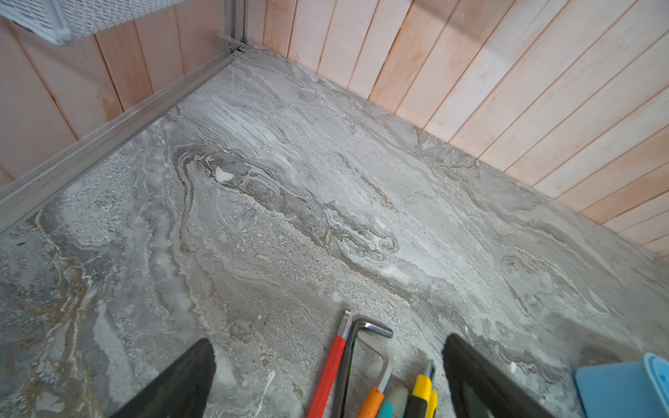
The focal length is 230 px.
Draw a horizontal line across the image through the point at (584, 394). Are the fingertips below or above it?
above

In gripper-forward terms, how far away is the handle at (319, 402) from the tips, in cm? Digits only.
4.1

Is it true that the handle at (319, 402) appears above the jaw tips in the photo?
no

